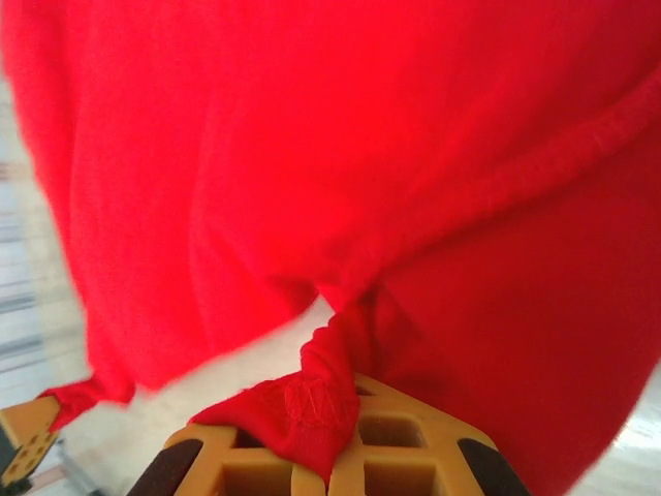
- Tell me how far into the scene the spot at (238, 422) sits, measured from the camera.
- 2.7 in
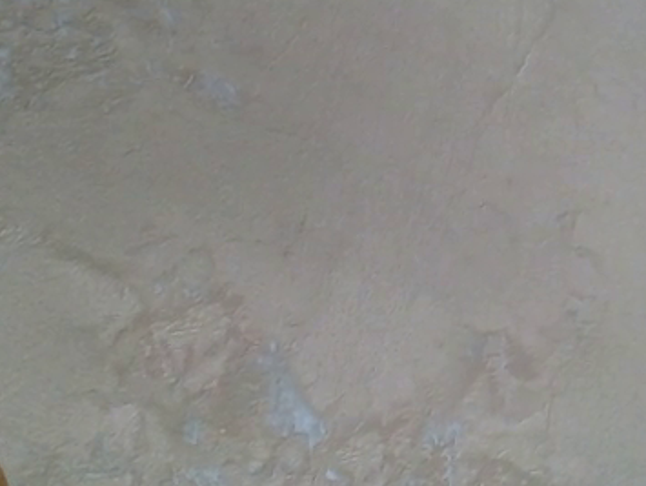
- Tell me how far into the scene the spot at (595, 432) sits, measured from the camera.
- 10.0 in
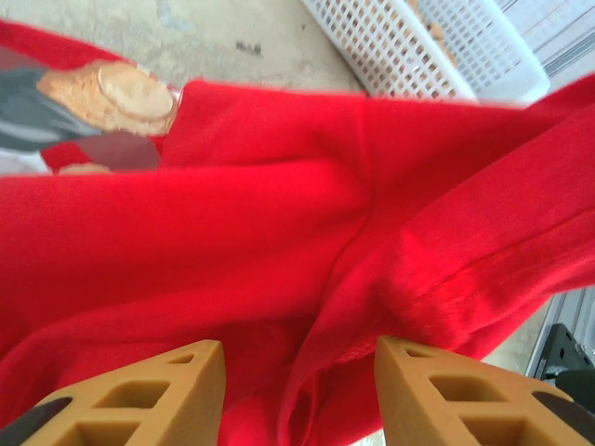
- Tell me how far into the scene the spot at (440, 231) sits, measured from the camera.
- 3.0 in
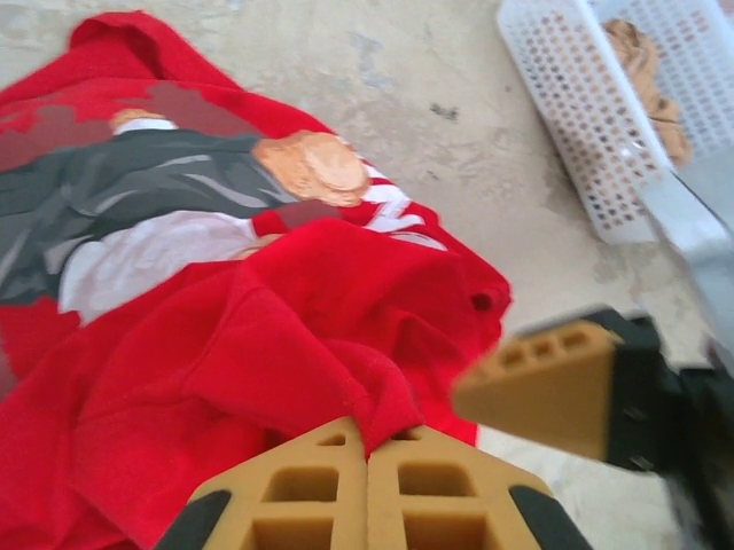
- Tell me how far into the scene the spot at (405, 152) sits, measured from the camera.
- 14.8 in
